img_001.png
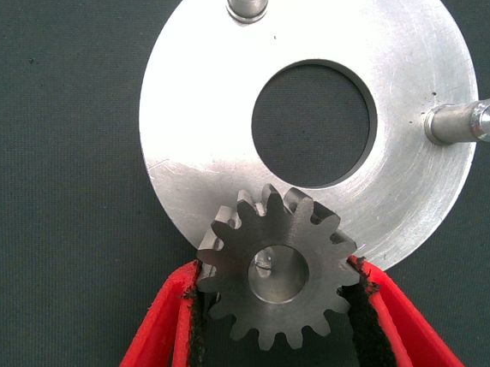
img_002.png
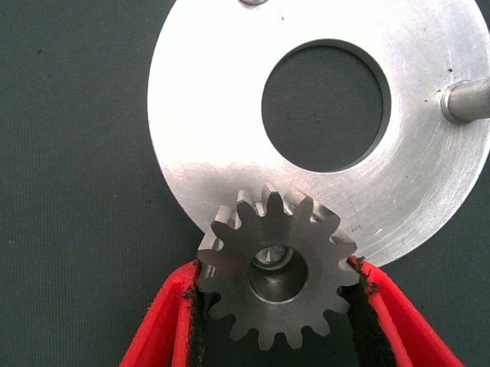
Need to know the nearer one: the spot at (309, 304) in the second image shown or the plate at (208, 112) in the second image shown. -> Looks like the spot at (309, 304) in the second image shown.
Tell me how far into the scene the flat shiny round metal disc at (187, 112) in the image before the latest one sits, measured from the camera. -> Estimated at 128 mm.
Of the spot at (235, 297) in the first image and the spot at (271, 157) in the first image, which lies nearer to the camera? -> The spot at (235, 297) in the first image sits closer.
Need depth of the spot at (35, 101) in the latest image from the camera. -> Approximately 130 mm.
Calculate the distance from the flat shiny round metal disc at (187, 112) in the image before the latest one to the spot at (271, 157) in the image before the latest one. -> Close to 38 mm.
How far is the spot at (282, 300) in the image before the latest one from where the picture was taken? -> 83 mm or so.
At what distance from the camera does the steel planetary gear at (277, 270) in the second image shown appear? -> The depth is 90 mm.
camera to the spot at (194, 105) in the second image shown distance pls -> I'd estimate 127 mm.
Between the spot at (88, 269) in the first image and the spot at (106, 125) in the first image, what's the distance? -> About 61 mm apart.
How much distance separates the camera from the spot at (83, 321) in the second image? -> Depth: 139 mm.
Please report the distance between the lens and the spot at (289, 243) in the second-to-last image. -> 80 mm, roughly.
